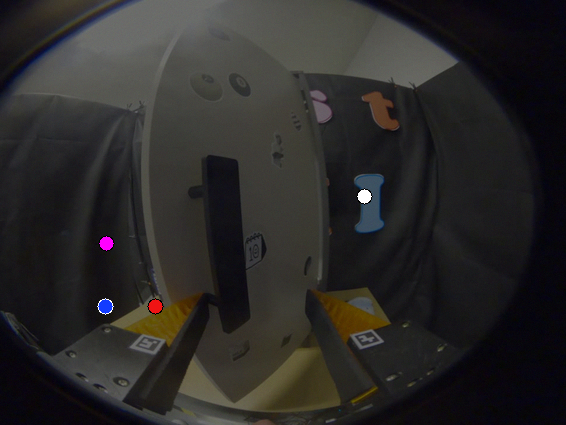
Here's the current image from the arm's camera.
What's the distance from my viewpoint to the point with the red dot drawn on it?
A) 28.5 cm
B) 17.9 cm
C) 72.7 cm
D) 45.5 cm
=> C) 72.7 cm
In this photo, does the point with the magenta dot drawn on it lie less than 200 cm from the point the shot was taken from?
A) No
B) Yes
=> B) Yes
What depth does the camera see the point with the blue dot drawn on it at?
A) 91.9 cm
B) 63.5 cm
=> B) 63.5 cm
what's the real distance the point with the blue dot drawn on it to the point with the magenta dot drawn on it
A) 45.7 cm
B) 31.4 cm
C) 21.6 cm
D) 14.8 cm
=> A) 45.7 cm
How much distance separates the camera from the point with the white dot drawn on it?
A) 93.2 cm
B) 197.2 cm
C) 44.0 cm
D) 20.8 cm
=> A) 93.2 cm
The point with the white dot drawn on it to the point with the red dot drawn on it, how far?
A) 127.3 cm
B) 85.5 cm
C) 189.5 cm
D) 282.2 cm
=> A) 127.3 cm
